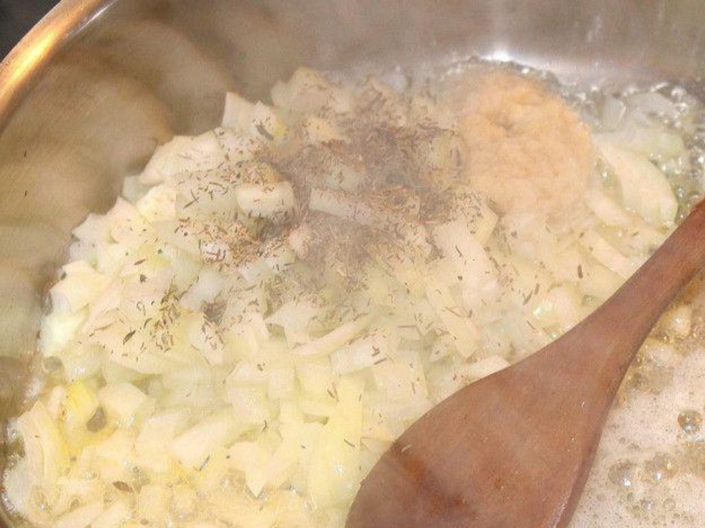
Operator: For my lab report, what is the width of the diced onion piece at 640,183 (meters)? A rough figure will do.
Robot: 0.01
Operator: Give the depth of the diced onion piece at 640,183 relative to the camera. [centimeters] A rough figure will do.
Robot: 36
